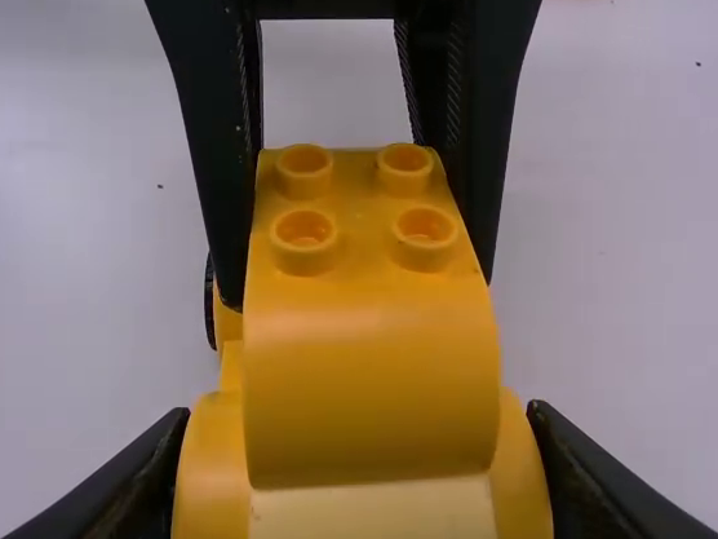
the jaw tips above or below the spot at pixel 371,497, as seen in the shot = above
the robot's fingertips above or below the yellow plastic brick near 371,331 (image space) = below
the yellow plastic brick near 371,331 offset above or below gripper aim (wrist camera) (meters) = up 0.03
